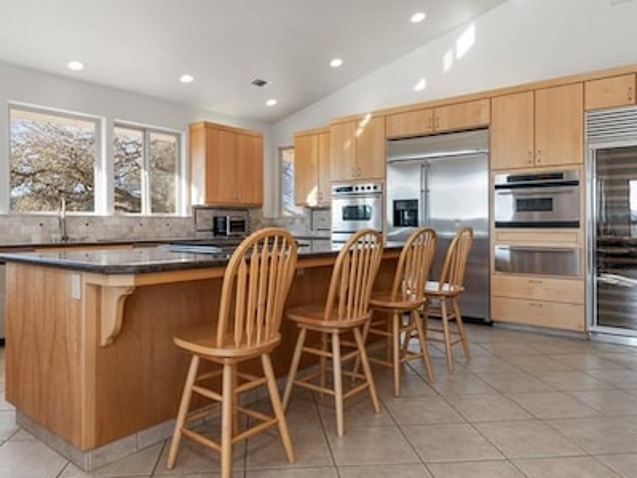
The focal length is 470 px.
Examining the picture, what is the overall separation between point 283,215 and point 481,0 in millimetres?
3856

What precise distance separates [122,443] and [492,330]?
3.68 metres

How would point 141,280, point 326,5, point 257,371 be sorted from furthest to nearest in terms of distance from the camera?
point 326,5, point 257,371, point 141,280

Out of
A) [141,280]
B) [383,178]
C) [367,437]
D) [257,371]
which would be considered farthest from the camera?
[383,178]

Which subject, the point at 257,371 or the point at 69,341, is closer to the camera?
the point at 69,341

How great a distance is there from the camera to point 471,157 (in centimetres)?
484

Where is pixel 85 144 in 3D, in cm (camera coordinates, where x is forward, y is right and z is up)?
(519, -268, 109)

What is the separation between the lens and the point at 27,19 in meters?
3.73

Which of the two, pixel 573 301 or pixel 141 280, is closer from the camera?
pixel 141 280

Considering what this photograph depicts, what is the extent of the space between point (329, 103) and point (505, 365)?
14.6 ft

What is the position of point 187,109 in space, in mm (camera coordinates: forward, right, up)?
(6194, -1789, 1767)

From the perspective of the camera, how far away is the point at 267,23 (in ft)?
14.6

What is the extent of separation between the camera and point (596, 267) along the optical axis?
14.0 feet

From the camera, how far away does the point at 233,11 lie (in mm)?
4169

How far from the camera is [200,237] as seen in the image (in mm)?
6388

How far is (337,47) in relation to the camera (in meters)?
5.21

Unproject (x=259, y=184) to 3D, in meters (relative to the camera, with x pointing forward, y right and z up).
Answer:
(6.80, -0.88, 0.81)

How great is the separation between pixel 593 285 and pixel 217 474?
3.71 m

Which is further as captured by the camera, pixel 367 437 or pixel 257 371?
pixel 257 371

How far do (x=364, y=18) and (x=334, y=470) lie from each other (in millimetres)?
4223

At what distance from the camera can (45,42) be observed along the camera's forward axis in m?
4.11

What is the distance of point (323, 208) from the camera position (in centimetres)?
683

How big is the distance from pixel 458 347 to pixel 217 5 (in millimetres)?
3639
